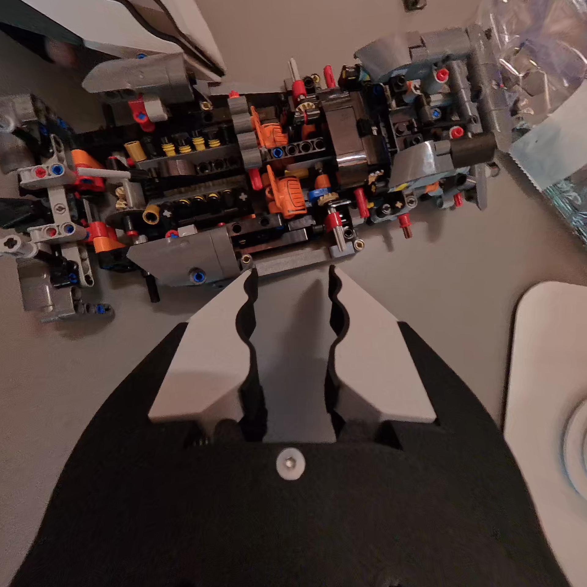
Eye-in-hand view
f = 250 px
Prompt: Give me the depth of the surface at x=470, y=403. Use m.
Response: It's about 0.065 m away.

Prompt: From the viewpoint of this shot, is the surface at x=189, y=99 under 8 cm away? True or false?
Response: false

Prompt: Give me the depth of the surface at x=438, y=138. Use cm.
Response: 13.3 cm from the camera.

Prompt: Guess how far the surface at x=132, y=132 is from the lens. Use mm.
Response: Roughly 137 mm from the viewpoint.

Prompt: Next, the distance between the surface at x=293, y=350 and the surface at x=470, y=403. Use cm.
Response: Approximately 11.2 cm.

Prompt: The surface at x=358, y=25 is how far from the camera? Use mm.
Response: Depth: 177 mm.

